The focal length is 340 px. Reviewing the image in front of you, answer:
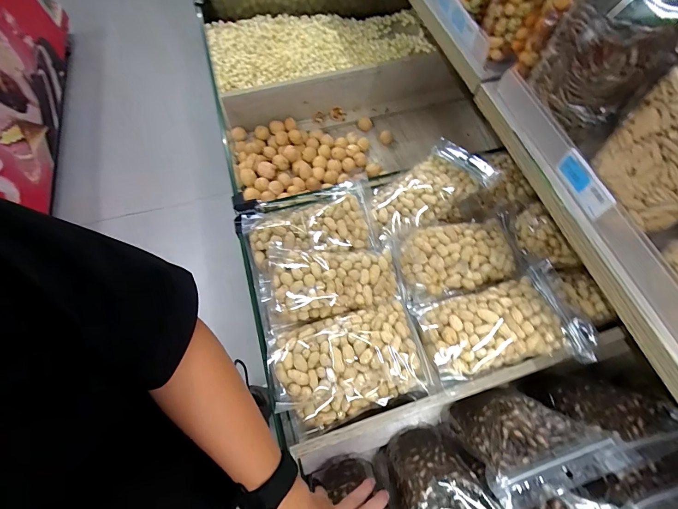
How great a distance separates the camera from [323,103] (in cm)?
80.5

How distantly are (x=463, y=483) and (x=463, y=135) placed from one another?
2.364 ft

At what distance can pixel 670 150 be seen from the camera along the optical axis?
0.296 m

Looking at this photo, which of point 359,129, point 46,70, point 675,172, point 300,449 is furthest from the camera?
point 46,70

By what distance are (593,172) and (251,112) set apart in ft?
2.201

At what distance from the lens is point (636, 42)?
0.977ft

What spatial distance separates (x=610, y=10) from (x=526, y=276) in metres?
0.329

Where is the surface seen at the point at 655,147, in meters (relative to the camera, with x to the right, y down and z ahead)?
(0.283, -0.096, 0.308)

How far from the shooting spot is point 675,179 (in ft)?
0.990

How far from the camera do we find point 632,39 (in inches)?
11.68

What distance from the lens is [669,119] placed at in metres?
0.290

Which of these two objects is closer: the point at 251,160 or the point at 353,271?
the point at 353,271

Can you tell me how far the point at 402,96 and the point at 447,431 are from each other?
748 mm

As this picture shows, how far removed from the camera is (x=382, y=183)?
630mm

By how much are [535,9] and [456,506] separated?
601 millimetres

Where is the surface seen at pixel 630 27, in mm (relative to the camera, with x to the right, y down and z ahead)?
(252, -196, 297)

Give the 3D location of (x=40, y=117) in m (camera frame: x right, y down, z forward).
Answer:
(-1.228, -0.562, 1.413)

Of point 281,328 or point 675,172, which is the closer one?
point 675,172

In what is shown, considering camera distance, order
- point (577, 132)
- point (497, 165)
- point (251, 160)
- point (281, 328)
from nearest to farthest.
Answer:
point (577, 132) → point (281, 328) → point (497, 165) → point (251, 160)

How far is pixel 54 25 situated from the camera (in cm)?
157.8

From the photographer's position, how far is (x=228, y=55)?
813 millimetres

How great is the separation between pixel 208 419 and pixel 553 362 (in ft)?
1.517

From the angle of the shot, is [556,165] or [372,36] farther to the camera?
[372,36]
